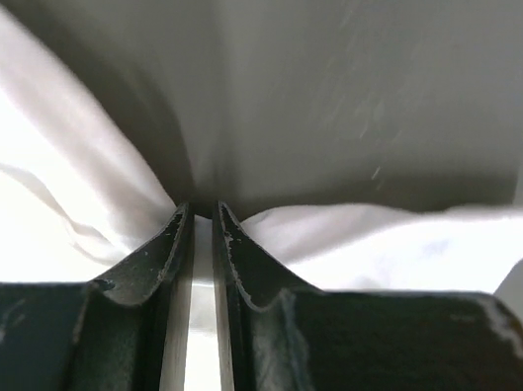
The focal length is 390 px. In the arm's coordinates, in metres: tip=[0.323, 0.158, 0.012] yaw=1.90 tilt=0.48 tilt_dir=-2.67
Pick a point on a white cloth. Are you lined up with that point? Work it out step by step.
White cloth: at (22, 186)
Going straight down, the gripper lands at: (202, 209)
Gap right in the picture ≈ -0.066 m
Gap up in the picture ≈ 0.012 m
Picture right, in the arm's axes = (cos(yaw), sin(yaw)) = (cos(1.90), sin(1.90)) = (-0.323, 0.946)
Picture up, in the arm's axes = (-sin(yaw), cos(yaw)) = (-0.946, -0.323)
Move = gap right × picture right + gap up × picture up = -0.066 × (-0.323, 0.946) + 0.012 × (-0.946, -0.323) = (0.010, -0.066) m
Target = tip + move = (0.323, 0.158) + (0.010, -0.066) = (0.333, 0.092) m
Length of the move = √(0.010² + (-0.066)²) = 0.067 m
Lined up (within 0.02 m)? 0.067 ≥ 0.02, so no
